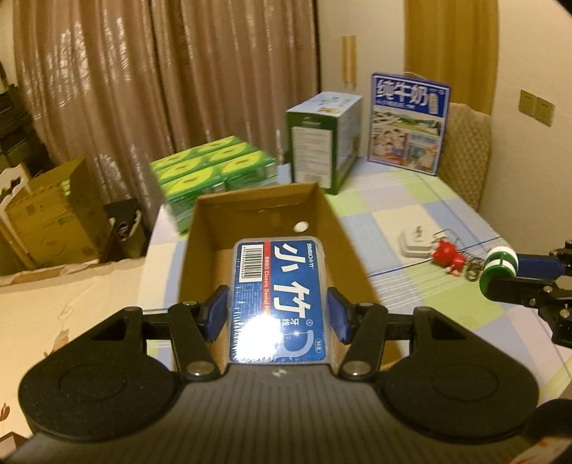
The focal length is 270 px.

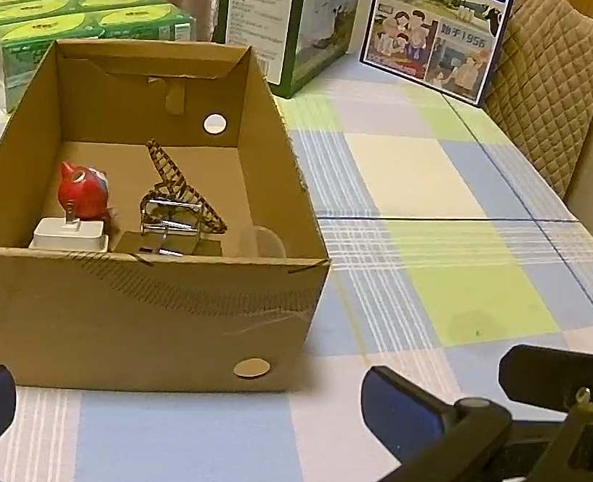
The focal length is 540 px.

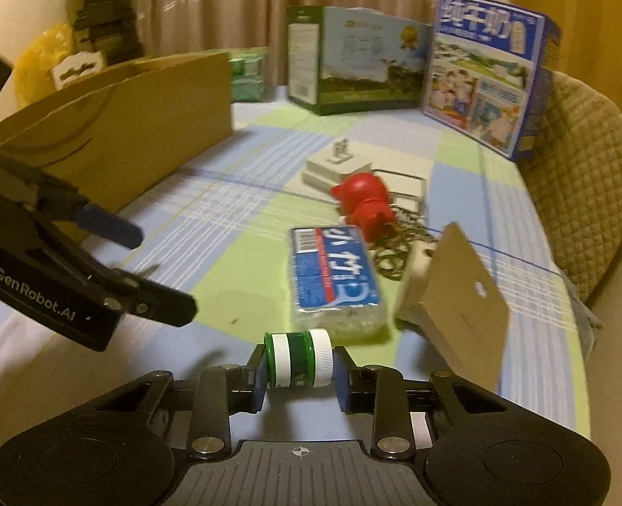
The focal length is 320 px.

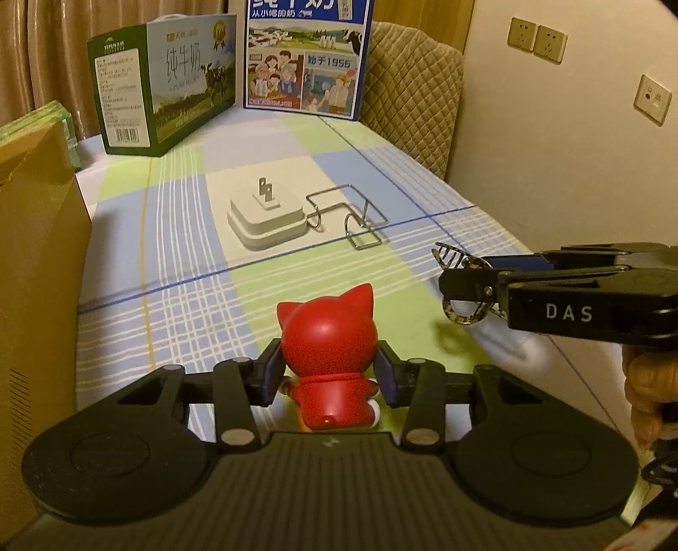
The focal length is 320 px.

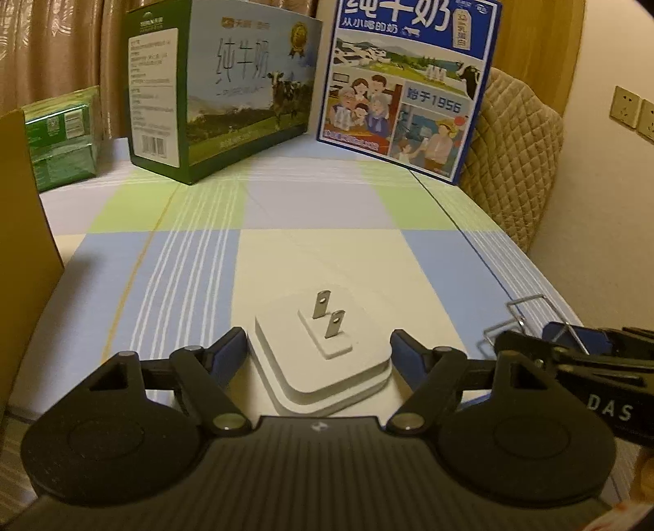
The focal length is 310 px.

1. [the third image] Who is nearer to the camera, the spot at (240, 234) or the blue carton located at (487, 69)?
the spot at (240, 234)
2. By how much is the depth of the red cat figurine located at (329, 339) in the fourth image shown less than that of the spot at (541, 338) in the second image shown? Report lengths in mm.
363 millimetres
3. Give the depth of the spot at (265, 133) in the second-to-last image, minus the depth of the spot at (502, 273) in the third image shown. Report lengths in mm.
219 millimetres
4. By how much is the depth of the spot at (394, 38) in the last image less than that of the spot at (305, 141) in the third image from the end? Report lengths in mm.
106 millimetres
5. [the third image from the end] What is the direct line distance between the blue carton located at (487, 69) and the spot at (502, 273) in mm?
about 404 millimetres
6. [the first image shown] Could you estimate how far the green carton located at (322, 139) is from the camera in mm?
about 574 millimetres
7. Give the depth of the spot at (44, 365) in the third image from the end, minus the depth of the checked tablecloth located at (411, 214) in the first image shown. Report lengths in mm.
-423 millimetres
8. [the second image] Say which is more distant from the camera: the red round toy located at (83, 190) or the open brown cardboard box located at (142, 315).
the red round toy
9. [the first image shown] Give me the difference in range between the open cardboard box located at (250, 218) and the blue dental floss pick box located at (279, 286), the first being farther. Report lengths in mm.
about 337 millimetres
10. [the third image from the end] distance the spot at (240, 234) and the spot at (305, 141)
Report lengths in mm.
about 219 millimetres
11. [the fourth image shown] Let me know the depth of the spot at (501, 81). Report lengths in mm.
about 663 millimetres
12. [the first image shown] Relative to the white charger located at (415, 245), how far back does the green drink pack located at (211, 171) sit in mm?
about 122 millimetres
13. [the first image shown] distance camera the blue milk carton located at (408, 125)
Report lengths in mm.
about 659 millimetres
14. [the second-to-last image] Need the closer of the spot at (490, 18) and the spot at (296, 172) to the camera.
the spot at (296, 172)
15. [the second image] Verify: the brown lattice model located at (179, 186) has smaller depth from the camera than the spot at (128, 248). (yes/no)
no
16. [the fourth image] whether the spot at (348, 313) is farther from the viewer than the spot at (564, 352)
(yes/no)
no
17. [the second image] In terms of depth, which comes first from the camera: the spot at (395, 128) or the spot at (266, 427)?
the spot at (266, 427)
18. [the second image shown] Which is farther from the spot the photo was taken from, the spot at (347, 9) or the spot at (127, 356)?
the spot at (347, 9)
